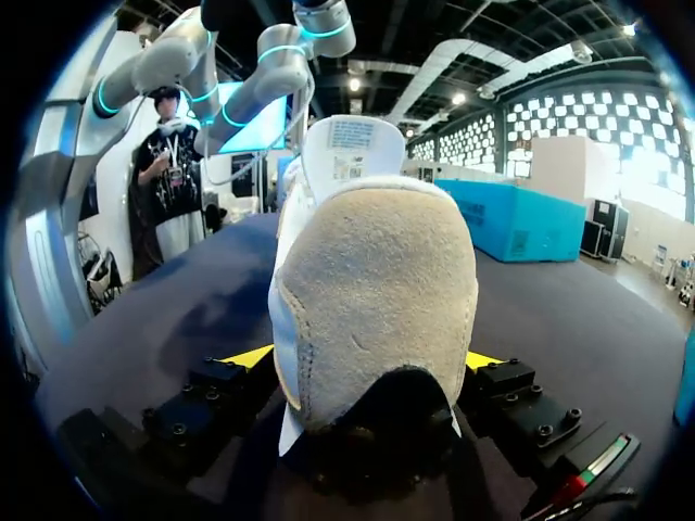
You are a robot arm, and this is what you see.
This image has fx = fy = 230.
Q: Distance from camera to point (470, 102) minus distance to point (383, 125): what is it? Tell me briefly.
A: About 5.162 m further away.
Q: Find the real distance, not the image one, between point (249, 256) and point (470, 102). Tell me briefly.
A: Around 8.079 m, point to point.
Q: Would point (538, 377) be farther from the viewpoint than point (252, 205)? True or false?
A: false
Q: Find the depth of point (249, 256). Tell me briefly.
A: 0.363 m.
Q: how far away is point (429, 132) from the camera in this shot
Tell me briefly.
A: Approximately 7.249 m.
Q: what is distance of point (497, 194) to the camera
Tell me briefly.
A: Estimated at 0.357 m.
